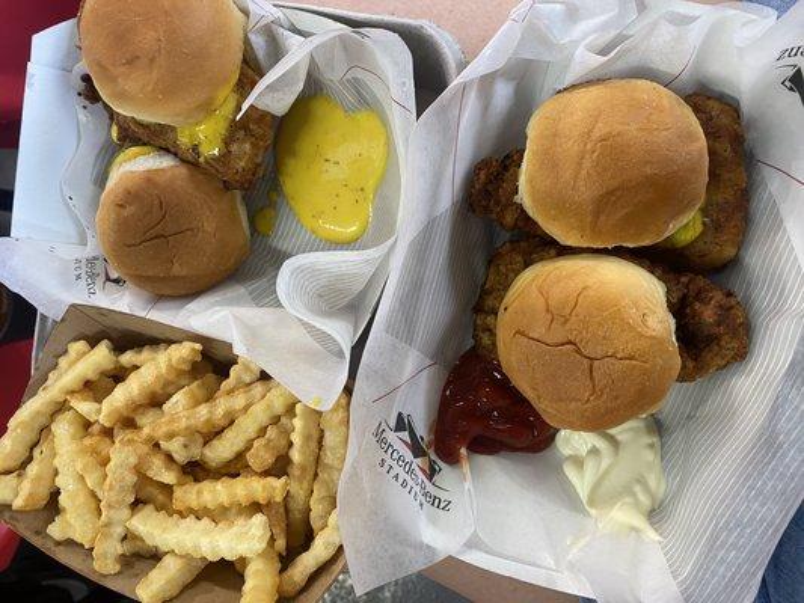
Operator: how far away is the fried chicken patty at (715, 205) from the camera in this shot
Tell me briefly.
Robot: 0.496 meters, roughly.
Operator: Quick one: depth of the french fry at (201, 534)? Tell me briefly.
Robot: Estimated at 0.541 meters.
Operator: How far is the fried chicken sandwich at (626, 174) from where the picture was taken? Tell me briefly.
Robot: Maybe 0.467 meters.
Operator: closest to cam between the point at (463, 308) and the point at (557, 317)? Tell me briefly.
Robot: The point at (557, 317), I think.
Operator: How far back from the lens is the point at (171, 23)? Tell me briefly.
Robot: Roughly 0.527 meters.
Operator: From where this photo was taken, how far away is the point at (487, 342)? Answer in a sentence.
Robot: I'd say 0.526 meters.
